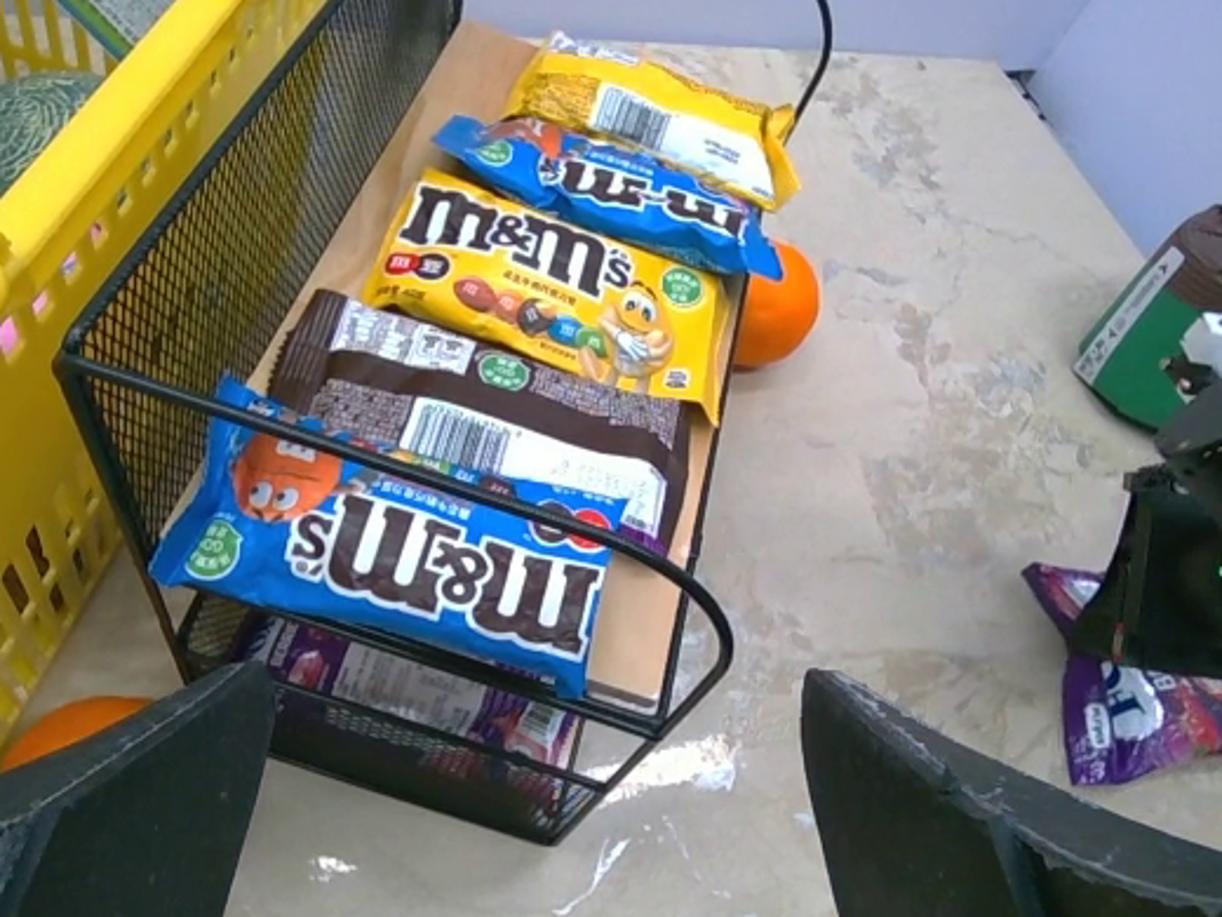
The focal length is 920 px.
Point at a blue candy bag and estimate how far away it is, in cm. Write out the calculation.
Pixel: (612, 189)
Opposite edges: (442, 129), (772, 247)
Size in the image = √((772 − 442)² + (247 − 129)²) = 350 px
Actual size ≈ 13.2 cm
Depth = focal length × actual size ÷ size in the image = 920 × 13.2 ÷ 350 = 34.7 cm
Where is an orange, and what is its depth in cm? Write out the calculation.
Pixel: (781, 316)
Opposite edges: (770, 362), (795, 247)
Size in the image = √((795 − 770)² + (362 − 247)²) = 118 px
Actual size ≈ 6.8 cm
Depth = focal length × actual size ÷ size in the image = 920 × 6.8 ÷ 118 = 53.0 cm
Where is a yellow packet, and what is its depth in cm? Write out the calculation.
Pixel: (478, 264)
Opposite edges: (389, 232), (718, 345)
Size in the image = √((718 − 389)² + (345 − 232)²) = 348 px
Actual size ≈ 12.1 cm
Depth = focal length × actual size ÷ size in the image = 920 × 12.1 ÷ 348 = 32.0 cm
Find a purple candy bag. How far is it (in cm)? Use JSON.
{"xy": [1136, 723], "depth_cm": 49.1}
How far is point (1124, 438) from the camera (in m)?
0.645
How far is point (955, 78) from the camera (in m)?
0.835
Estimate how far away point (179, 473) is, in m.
0.255
